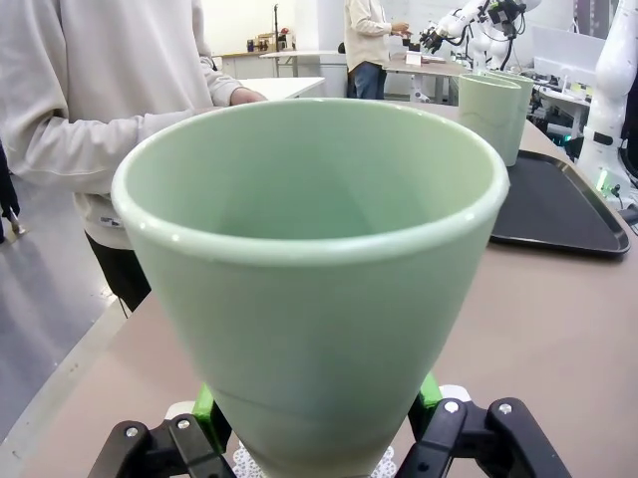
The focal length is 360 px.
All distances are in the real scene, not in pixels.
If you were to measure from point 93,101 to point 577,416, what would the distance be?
0.629m

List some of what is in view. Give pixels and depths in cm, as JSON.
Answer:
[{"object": "cup", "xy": [319, 258], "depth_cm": 4.7}]

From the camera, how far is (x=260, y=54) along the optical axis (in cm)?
364.3

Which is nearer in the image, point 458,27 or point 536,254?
point 536,254

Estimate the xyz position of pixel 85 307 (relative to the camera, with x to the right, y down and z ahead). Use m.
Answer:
(-1.167, 0.323, 1.530)

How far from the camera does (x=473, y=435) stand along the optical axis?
0.269 ft

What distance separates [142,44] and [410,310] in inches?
21.30

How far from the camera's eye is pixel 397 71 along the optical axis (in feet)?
6.506

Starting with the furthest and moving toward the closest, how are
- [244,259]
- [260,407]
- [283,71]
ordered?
[283,71] > [260,407] > [244,259]

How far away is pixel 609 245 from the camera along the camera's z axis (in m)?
0.361

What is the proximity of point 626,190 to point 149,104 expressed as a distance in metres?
1.131

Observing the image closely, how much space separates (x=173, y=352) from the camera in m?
0.264

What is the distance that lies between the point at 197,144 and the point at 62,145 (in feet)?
1.341

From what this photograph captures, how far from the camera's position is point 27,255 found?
1.911 metres

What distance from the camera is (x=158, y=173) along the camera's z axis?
0.078 metres

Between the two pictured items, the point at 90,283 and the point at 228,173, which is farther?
the point at 90,283

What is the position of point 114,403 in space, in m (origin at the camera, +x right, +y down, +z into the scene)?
(-0.151, 0.119, 0.219)

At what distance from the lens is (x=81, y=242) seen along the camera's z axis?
2014 mm
